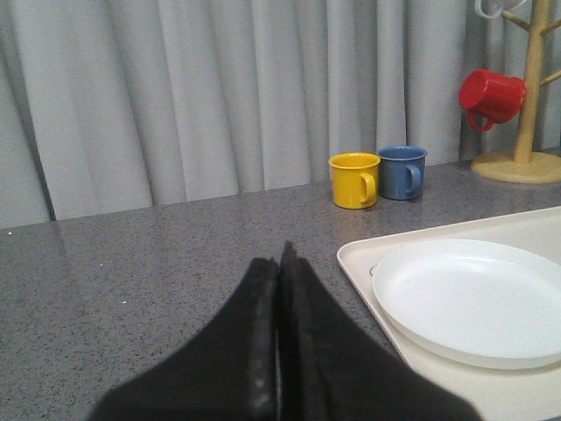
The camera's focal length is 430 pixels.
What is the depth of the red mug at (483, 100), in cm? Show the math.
Actual size ≈ 9.4 cm
Edge pixels: (460, 94), (519, 109)
Size in the image = sqrt((519 - 460)^2 + (109 - 94)^2) = 61 px
Distance from the camera = focal length * actual size / size in the image = 430 * 9.4 / 61 = 66.3 cm
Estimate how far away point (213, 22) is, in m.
0.674
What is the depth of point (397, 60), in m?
0.745
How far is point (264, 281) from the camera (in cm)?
9.7
